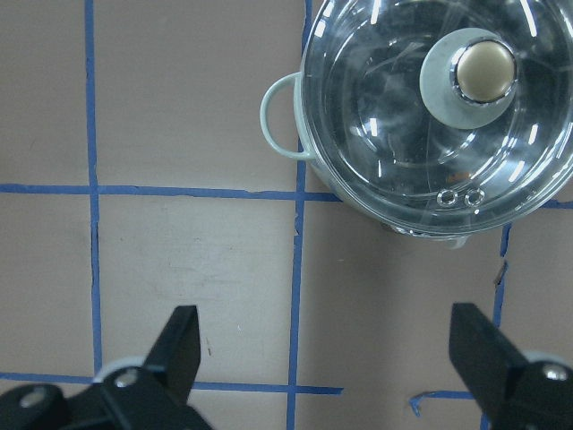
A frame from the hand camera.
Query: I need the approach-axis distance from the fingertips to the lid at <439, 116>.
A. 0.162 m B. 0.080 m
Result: A
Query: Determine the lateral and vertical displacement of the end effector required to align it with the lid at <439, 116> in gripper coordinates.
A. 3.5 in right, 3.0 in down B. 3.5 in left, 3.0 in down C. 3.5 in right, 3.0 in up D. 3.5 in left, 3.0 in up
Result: C
